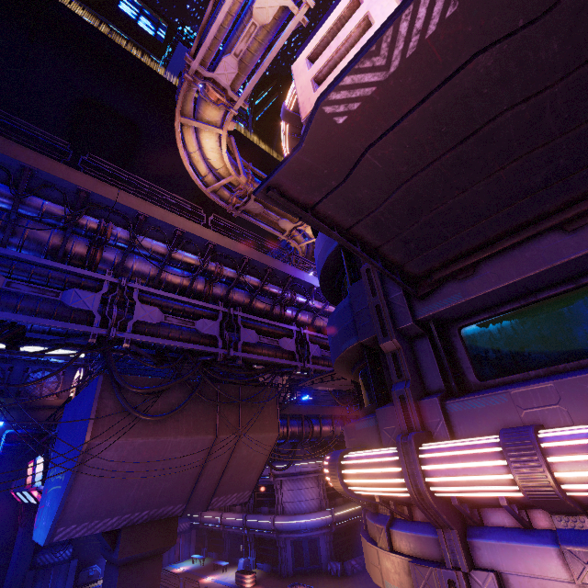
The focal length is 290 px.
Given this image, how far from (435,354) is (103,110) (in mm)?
68815

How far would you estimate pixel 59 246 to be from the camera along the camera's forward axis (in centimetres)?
1104

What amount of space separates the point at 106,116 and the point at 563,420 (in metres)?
70.7

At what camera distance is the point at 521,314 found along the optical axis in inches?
218

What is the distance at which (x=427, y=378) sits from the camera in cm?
618

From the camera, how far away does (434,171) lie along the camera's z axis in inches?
159

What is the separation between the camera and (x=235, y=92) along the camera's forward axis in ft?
44.8

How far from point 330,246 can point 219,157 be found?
1075 cm

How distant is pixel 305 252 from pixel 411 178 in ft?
66.8

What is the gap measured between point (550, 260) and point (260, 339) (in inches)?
504

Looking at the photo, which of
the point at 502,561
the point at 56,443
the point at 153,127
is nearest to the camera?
the point at 502,561

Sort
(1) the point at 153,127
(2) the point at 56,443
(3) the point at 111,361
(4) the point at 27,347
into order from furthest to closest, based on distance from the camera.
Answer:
(1) the point at 153,127 → (4) the point at 27,347 → (2) the point at 56,443 → (3) the point at 111,361

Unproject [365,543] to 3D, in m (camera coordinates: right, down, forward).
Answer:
(1.60, 5.61, 6.61)

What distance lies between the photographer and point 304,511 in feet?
95.6

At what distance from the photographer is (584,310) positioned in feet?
16.1

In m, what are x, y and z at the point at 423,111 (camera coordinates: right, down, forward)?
(1.44, -2.03, 3.28)

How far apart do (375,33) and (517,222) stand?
13.2 feet

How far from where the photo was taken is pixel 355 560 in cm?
2697

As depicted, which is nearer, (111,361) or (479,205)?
(479,205)

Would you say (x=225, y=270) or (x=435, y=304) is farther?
(x=225, y=270)

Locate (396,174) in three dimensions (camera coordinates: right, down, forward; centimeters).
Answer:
(140, -163, 401)

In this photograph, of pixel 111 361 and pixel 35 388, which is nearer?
pixel 111 361

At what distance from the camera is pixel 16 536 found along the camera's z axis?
28.7 m
